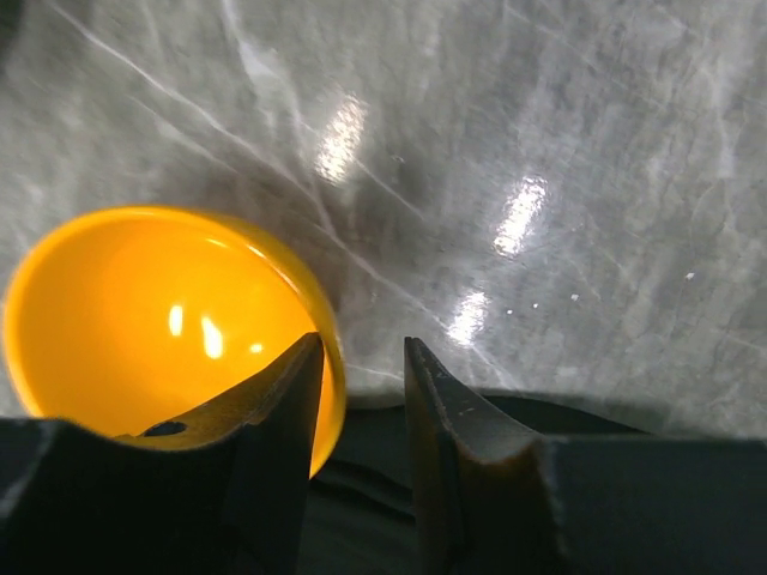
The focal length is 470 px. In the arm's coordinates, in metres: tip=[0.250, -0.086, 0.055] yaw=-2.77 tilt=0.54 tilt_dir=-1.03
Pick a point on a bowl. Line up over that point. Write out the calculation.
Bowl: pixel (145, 308)
Going straight down, the gripper lands at: (380, 293)
Offset right in the image ≈ -0.090 m
Offset up in the image ≈ -0.002 m
Image right, in the arm's axes = (cos(yaw), sin(yaw)) = (cos(-2.77), sin(-2.77)) = (-0.932, -0.363)
Image up, in the arm's axes = (-sin(yaw), cos(yaw)) = (0.363, -0.932)
Move = offset right * image right + offset up * image up = -0.090 * (-0.932, -0.363) + (-0.002) * (0.363, -0.932) = (0.083, 0.035) m
New position = tip + move = (0.250, -0.086) + (0.083, 0.035) = (0.333, -0.051) m
Length of the move = sqrt(0.083^2 + 0.035^2) = 0.090 m
Lined up already (within 0.02 m)? 0.090 >= 0.02, so no
